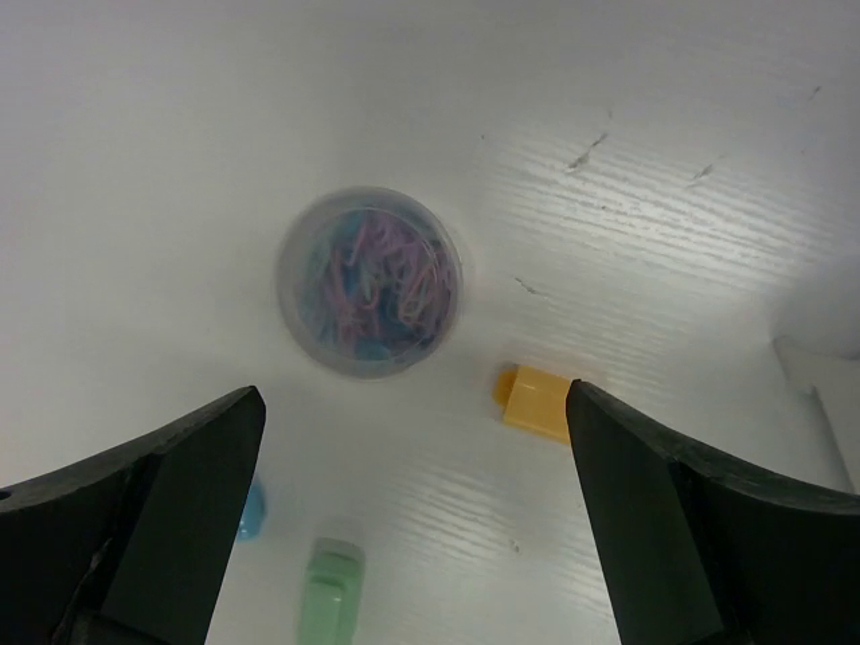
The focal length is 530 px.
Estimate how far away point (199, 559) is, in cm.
10.9
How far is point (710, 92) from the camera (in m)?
0.188
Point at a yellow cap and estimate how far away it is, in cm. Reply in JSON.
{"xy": [538, 401], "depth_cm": 19.3}
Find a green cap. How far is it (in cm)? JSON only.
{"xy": [329, 591], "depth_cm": 21.4}
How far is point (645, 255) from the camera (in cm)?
19.7
